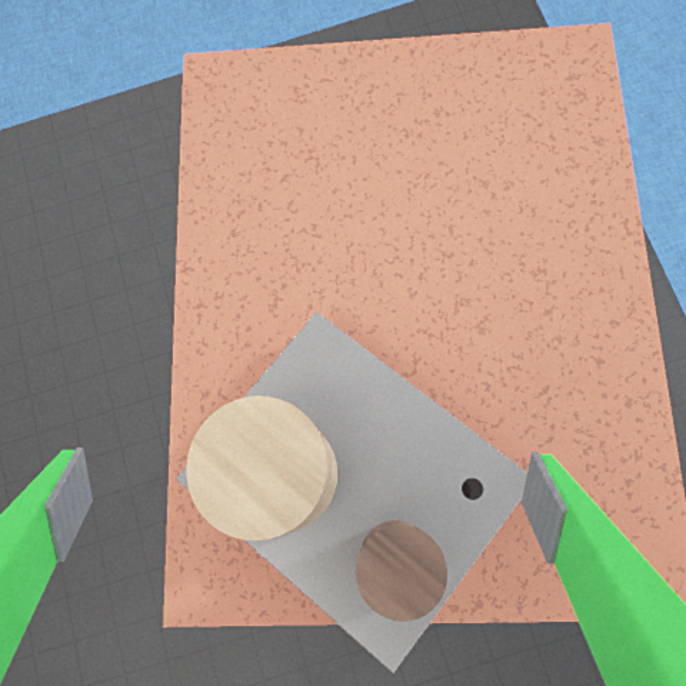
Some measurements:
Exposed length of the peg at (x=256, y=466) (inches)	2.4
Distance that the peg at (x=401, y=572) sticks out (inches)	2.4
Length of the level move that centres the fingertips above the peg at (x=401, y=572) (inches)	1.3
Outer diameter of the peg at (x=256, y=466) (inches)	2.0
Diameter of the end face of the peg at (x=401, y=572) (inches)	1.2
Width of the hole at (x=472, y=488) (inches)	0.4
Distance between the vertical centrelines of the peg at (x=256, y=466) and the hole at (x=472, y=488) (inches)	3.3
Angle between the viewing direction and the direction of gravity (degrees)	14
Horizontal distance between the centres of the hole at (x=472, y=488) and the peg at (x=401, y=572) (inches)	1.7
